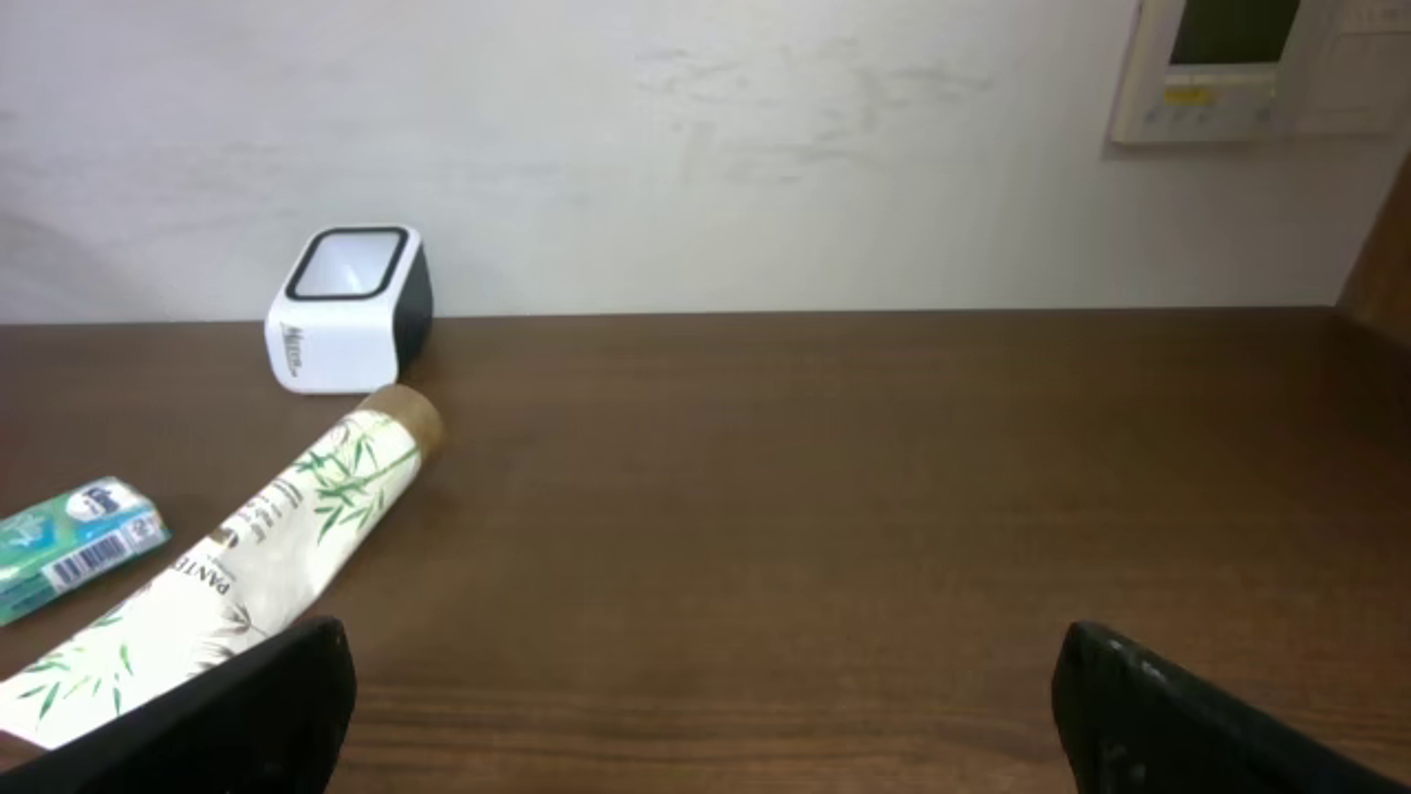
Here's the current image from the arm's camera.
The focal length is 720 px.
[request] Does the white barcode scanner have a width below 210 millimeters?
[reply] yes
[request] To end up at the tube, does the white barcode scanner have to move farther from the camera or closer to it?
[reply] closer
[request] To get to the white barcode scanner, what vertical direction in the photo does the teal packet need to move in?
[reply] up
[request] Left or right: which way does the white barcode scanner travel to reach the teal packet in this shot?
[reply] left
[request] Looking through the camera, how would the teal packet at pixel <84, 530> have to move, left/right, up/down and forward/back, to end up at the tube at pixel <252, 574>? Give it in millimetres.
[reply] right 110 millimeters, down 10 millimeters and back 45 millimeters
